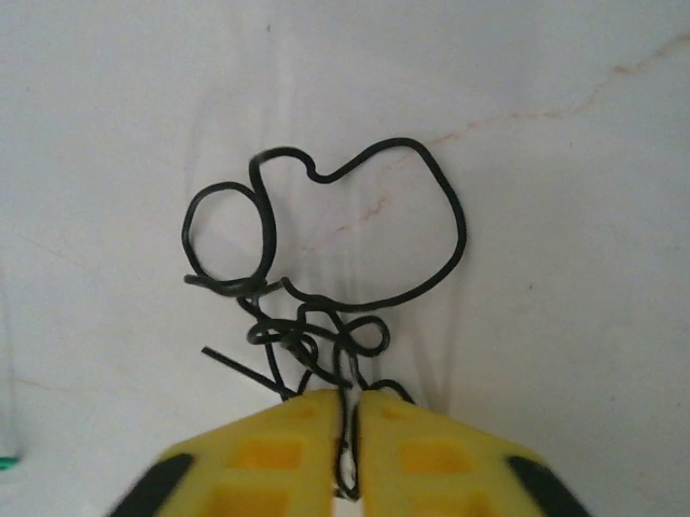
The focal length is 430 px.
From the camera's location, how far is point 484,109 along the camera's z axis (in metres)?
0.08

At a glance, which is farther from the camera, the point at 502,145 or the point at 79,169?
the point at 79,169

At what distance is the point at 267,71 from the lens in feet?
0.32

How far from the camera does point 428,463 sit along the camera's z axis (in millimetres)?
73

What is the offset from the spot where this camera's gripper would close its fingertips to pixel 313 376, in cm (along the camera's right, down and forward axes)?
(-0.9, -0.5, 0.9)

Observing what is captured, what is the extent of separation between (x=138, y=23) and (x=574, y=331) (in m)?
0.13

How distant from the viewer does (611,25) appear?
0.248 feet

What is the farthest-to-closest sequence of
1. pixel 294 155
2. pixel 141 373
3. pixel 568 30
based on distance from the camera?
1. pixel 141 373
2. pixel 294 155
3. pixel 568 30

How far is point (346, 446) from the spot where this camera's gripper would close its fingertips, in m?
0.01

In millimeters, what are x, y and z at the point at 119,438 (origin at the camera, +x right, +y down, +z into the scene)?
(-68, 55, 127)

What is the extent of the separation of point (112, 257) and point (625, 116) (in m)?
0.13

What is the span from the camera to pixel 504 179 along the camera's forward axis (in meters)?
0.08

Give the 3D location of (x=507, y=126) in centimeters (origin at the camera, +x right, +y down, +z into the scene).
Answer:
(3.2, -2.6, 8.3)

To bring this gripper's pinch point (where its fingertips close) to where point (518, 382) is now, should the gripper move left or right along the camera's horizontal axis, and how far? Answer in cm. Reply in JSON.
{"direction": "right", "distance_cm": 3.5}

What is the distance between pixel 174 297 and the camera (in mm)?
115

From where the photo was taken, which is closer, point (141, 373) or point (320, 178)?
point (320, 178)

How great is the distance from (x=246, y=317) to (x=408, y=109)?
6.3 centimetres

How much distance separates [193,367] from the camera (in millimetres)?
115

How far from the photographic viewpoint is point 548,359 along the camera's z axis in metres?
0.09

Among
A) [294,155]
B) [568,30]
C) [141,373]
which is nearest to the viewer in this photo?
[568,30]

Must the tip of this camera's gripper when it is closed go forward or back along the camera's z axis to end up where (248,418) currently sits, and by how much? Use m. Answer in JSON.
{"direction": "back", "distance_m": 0.017}

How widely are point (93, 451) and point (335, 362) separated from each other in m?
0.09

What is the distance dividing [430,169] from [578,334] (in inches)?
1.72

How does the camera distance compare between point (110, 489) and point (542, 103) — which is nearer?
point (542, 103)

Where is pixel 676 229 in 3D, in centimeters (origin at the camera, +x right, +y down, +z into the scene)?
(6.0, -0.5, 7.5)

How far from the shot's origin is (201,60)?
10.5 centimetres

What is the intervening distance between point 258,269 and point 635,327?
3.13 inches
